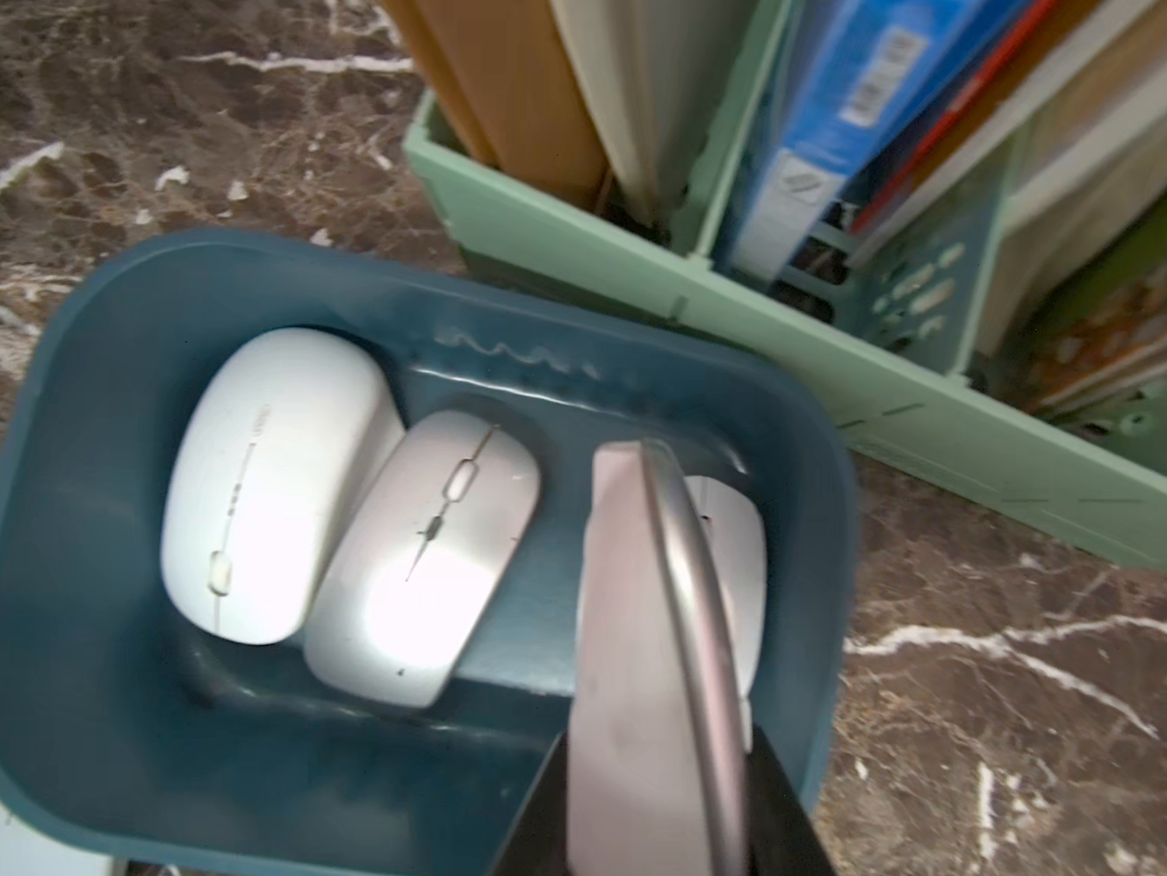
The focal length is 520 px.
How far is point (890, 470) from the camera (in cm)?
24.2
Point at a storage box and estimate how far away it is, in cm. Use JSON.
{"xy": [71, 560], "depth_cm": 15.3}
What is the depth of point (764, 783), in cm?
7.7
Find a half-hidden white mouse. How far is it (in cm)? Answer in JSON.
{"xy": [746, 560], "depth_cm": 20.2}
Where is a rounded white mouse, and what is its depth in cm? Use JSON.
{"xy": [266, 486], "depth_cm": 18.1}
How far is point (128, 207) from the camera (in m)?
0.212
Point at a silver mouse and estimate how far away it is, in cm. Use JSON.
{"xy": [427, 560], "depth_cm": 19.1}
